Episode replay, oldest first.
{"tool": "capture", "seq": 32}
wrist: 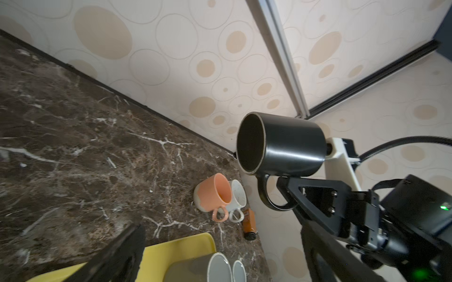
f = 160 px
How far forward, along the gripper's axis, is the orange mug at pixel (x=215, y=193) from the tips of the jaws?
0.271 metres
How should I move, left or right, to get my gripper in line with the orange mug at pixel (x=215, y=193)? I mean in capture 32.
left
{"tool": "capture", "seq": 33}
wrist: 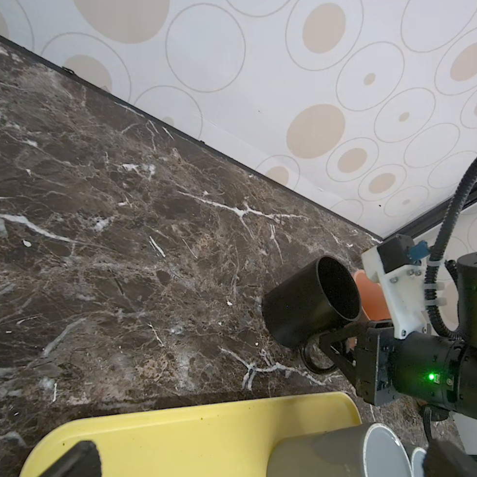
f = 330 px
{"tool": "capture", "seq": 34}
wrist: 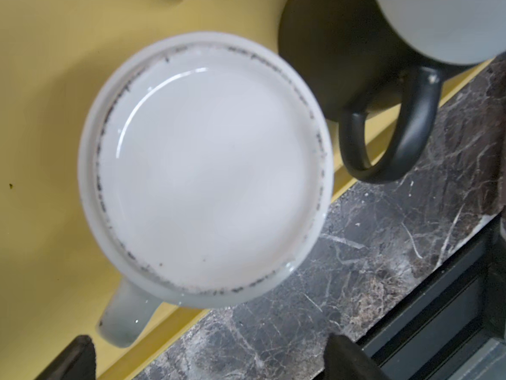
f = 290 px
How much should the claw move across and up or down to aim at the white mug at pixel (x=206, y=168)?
0.000 metres left, 0.054 metres up
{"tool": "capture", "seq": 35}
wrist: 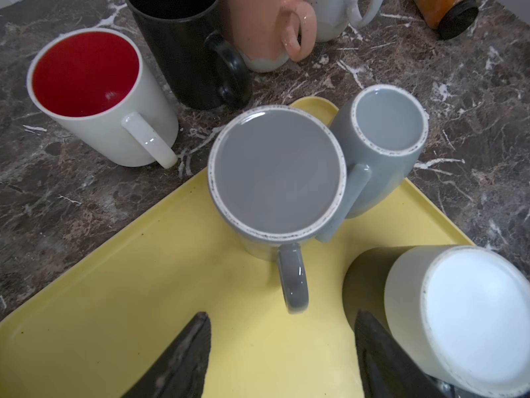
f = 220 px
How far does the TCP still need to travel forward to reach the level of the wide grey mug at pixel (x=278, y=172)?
0.053 metres
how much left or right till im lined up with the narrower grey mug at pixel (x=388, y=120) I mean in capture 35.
0.072 metres right
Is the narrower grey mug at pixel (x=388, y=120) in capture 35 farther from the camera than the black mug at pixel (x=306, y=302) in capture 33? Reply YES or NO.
NO
